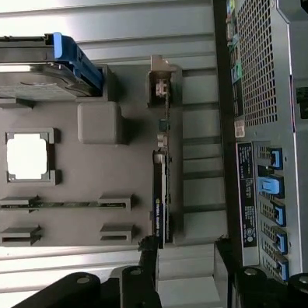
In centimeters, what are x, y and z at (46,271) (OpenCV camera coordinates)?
(-12.8, 14.2, 37.0)

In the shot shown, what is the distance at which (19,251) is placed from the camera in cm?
37.0

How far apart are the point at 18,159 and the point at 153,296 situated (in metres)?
0.297

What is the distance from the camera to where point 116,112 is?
0.705 ft

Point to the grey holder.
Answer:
(77, 173)

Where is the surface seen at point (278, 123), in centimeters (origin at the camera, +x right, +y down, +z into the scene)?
(8.8, -2.2, 21.1)

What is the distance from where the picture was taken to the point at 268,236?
31.0 cm

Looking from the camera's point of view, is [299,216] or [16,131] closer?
[299,216]

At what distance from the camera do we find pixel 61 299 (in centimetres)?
8.9

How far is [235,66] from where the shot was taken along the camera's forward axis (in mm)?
316

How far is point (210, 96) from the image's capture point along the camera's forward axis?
354 millimetres

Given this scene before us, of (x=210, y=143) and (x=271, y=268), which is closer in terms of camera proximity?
(x=271, y=268)

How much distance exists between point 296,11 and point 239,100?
12.1 cm

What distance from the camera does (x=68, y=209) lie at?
33.1 cm

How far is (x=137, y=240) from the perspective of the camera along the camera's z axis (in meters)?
0.358

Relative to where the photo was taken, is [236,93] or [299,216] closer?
[299,216]

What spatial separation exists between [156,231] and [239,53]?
189 millimetres

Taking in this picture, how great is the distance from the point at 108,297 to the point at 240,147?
270 mm
